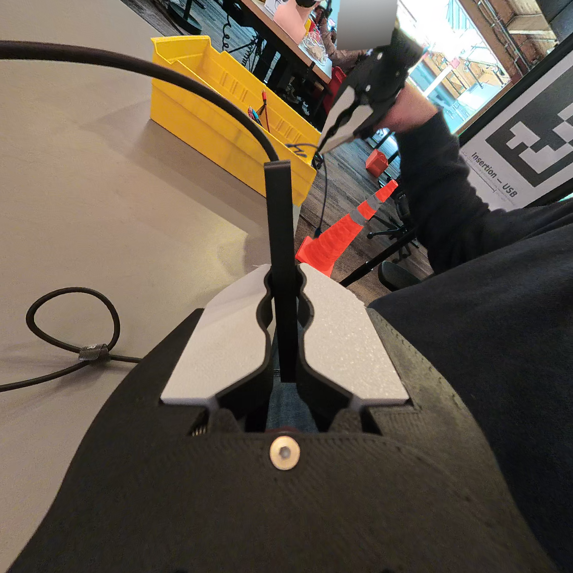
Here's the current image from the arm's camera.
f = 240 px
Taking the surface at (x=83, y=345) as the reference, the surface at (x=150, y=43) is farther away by 33.9 centimetres.
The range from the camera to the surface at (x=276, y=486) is 4.5 centimetres.
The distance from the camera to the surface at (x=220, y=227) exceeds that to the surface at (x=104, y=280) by 12.6 centimetres.
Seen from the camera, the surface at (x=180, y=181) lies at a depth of 35.6 centimetres.
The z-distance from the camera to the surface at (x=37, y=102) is 28.7 centimetres.
